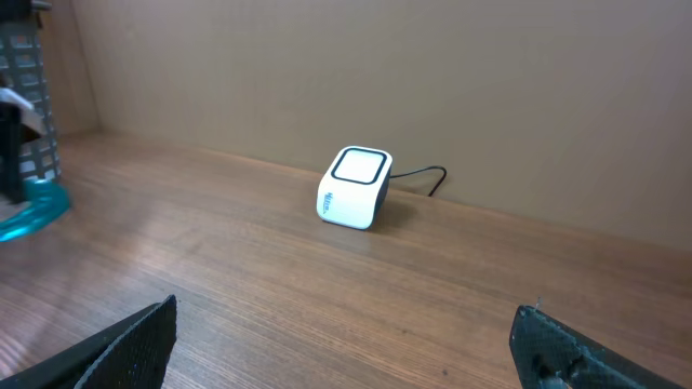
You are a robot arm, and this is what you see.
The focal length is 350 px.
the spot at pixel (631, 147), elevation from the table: 5.4 in
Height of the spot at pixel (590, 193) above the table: 2.4 in
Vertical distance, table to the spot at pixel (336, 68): 8.0 in
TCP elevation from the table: 7.5 in
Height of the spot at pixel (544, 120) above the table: 6.3 in
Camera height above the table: 10.3 in
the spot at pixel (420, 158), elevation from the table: 2.6 in
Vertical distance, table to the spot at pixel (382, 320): 0.0 in
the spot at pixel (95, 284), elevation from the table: 0.0 in
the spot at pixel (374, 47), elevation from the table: 9.5 in
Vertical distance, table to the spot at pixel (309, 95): 5.9 in
